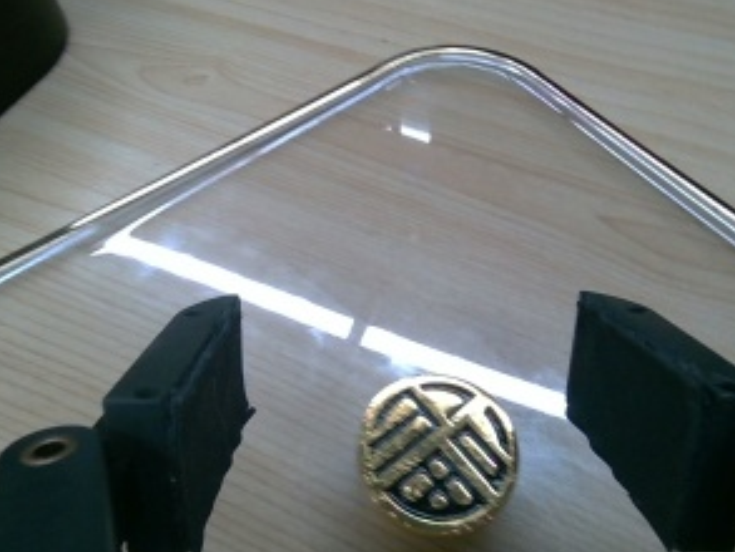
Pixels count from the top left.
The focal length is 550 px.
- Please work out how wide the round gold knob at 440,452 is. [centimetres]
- 3.4 cm
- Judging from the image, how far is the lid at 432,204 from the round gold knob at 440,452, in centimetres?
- 9.0 cm
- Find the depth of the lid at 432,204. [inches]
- 7.1 in
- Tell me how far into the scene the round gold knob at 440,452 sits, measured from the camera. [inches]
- 4.6 in
